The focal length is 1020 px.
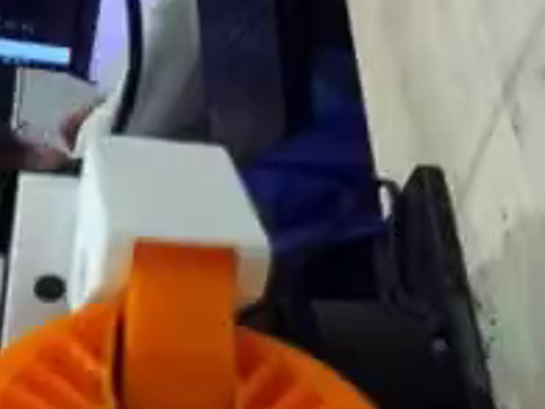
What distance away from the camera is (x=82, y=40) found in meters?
2.103

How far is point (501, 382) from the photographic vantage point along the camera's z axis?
409mm

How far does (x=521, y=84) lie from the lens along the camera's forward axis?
42.2 cm

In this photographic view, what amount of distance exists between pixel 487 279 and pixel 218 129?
650 mm

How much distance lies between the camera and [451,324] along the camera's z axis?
431 mm

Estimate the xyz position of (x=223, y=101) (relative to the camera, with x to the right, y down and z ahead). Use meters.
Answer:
(-0.051, -0.102, 1.033)

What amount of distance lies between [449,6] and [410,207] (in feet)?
0.313

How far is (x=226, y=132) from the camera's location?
101.8 centimetres

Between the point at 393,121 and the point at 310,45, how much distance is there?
0.317m

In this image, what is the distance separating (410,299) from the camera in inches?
18.57

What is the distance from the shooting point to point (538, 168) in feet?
1.319

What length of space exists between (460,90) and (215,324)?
350 mm

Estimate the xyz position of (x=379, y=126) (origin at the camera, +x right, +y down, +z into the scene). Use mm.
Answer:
(58, -42, 583)

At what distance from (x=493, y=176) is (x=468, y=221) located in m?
0.027

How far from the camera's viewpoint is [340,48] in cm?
86.4

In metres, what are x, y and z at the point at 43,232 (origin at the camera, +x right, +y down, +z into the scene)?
(-0.060, 0.007, 0.260)

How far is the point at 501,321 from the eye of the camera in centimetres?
41.5
